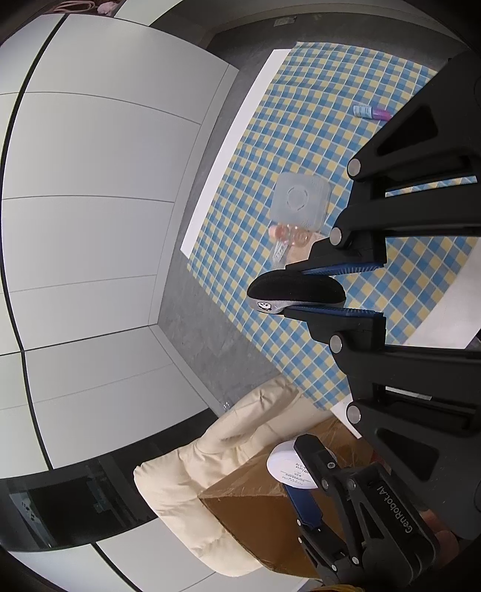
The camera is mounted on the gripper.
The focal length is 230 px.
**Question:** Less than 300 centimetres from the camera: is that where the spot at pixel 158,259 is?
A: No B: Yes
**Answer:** B: Yes

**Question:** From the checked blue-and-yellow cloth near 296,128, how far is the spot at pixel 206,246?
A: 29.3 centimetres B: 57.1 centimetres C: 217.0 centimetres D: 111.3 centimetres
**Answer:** A: 29.3 centimetres

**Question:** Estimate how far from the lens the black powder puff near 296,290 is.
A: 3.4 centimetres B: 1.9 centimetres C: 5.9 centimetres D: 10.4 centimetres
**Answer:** D: 10.4 centimetres

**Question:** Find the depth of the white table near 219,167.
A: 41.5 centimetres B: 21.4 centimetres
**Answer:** A: 41.5 centimetres

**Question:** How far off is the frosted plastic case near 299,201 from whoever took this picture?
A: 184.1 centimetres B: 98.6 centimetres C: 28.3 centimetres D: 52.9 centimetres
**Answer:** C: 28.3 centimetres

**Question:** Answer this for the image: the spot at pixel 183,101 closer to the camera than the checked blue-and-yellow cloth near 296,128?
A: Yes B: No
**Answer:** B: No

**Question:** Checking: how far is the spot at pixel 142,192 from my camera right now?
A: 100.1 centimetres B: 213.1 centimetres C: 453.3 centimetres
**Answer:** A: 100.1 centimetres

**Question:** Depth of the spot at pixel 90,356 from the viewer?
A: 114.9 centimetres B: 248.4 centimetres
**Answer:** A: 114.9 centimetres

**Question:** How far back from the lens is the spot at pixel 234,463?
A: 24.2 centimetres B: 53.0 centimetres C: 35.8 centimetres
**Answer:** B: 53.0 centimetres

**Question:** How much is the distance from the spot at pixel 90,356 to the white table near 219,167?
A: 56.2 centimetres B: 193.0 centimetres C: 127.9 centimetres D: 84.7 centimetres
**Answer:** C: 127.9 centimetres

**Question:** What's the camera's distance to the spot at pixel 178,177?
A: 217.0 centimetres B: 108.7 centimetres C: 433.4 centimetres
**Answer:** B: 108.7 centimetres

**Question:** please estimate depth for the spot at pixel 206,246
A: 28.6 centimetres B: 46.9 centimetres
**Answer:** B: 46.9 centimetres

